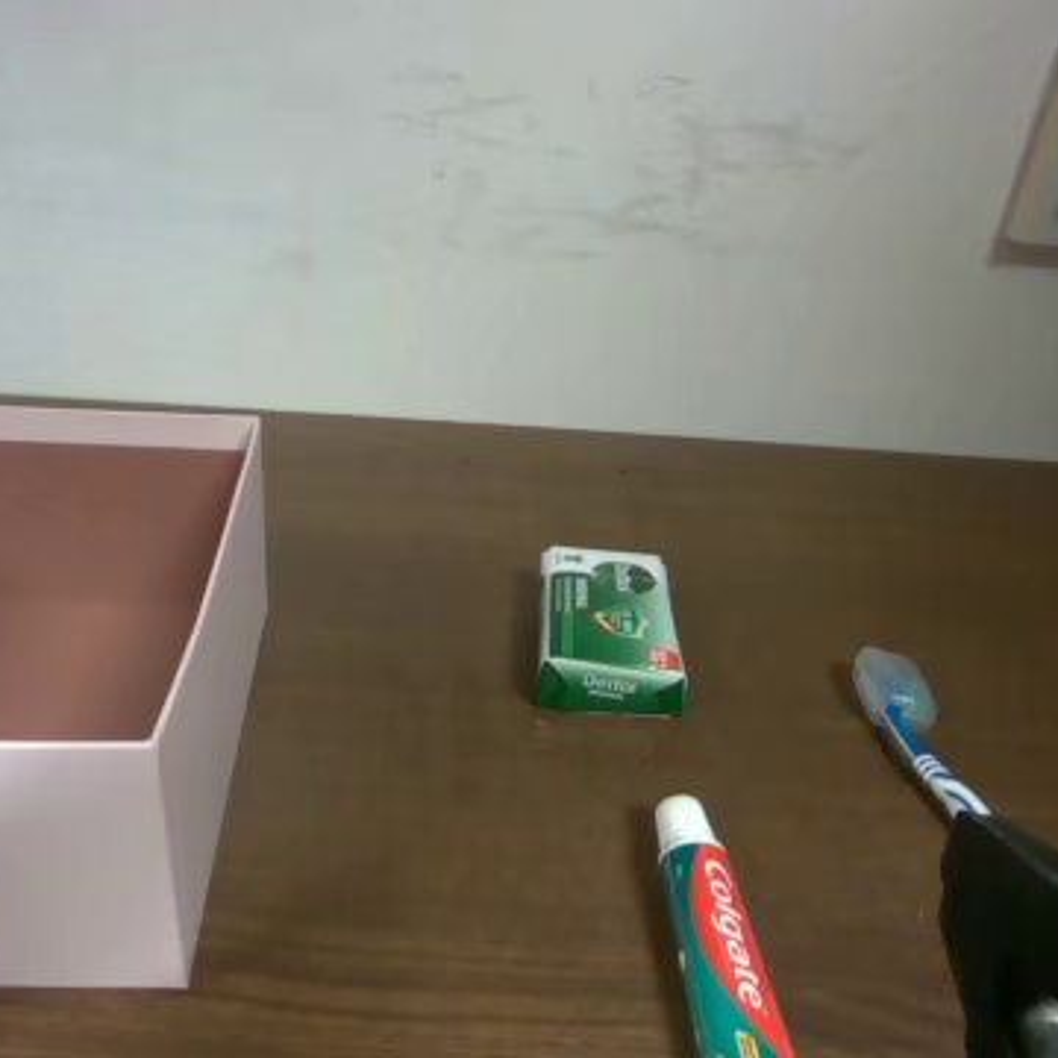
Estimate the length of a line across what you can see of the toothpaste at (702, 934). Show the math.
Actual size ~ 2.1 cm
Edges: (677, 942), (747, 921)
Apparent size = sqrt((747 - 677)**2 + (942 - 921)**2) = 73 px
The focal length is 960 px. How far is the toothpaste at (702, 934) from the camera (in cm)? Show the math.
Depth = focal length * actual size / apparent size = 960 * 2.1 / 73 = 27.6 cm
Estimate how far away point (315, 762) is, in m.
0.345
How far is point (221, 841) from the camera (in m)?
0.310
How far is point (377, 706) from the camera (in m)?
0.373
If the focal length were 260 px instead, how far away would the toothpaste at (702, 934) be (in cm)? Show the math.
Depth = focal length * actual size / apparent size = 260 * 2.1 / 73 = 7.5 cm
